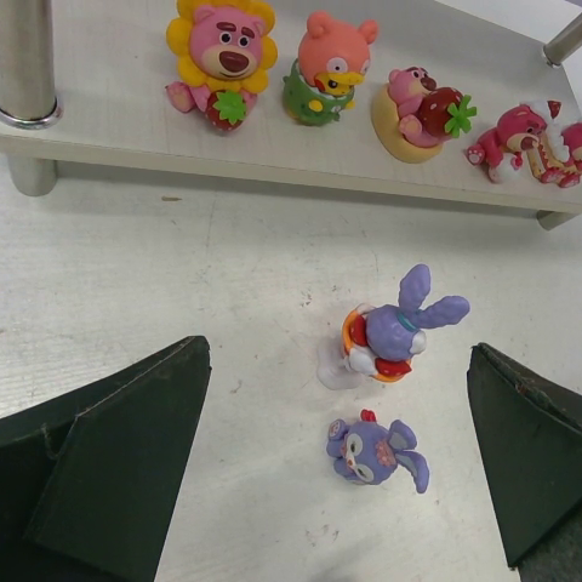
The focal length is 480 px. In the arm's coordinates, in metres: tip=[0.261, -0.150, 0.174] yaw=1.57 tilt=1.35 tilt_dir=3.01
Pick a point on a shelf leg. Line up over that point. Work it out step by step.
Shelf leg: at (13, 27)
Spot straight below the gripper: (210, 424)
Error right in the image ≈ -0.119 m
Error up in the image ≈ 0.115 m
Image right, in the arm's axes = (cos(yaw), sin(yaw)) = (cos(1.57), sin(1.57)) = (0.001, 1.000)
Image up, in the arm's axes = (-sin(yaw), cos(yaw)) = (-1.000, 0.001)
Move = error right × image right + error up × image up = -0.119 × (0.001, 1.000) + 0.115 × (-1.000, 0.001) = (-0.115, -0.119) m
Goal = tip + move = (0.261, -0.150) + (-0.115, -0.119) = (0.146, -0.269) m
Length of the move = √((-0.115)² + (-0.119)²) = 0.165 m
Already lined up (within 0.02 m)? 0.165 ≥ 0.02, so no
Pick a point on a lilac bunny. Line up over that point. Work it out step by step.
Lilac bunny: at (394, 327)
Spot straight below the gripper: (210, 424)
Error right in the image ≈ 0.079 m
Error up in the image ≈ 0.051 m
Image right, in the arm's axes = (cos(yaw), sin(yaw)) = (cos(1.57), sin(1.57)) = (0.001, 1.000)
Image up, in the arm's axes = (-sin(yaw), cos(yaw)) = (-1.000, 0.001)
Move = error right × image right + error up × image up = 0.079 × (0.001, 1.000) + 0.051 × (-1.000, 0.001) = (-0.051, 0.079) m
Goal = tip + move = (0.261, -0.150) + (-0.051, 0.079) = (0.210, -0.071) m
Length of the move = √((-0.051)² + 0.079²) = 0.094 m
Already lined up (within 0.02 m)? 0.094 ≥ 0.02, so no
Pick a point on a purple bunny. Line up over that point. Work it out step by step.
Purple bunny: at (367, 449)
Spot straight below the gripper: (210, 424)
Error right in the image ≈ 0.078 m
Error up in the image ≈ -0.013 m
Image right, in the arm's axes = (cos(yaw), sin(yaw)) = (cos(1.57), sin(1.57)) = (0.001, 1.000)
Image up, in the arm's axes = (-sin(yaw), cos(yaw)) = (-1.000, 0.001)
Move = error right × image right + error up × image up = 0.078 × (0.001, 1.000) + (-0.013) × (-1.000, 0.001) = (0.013, 0.078) m
Goal = tip + move = (0.261, -0.150) + (0.013, 0.078) = (0.274, -0.072) m
Length of the move = √(0.013² + 0.078²) = 0.079 m
Already lined up (within 0.02 m)? 0.079 ≥ 0.02, so no
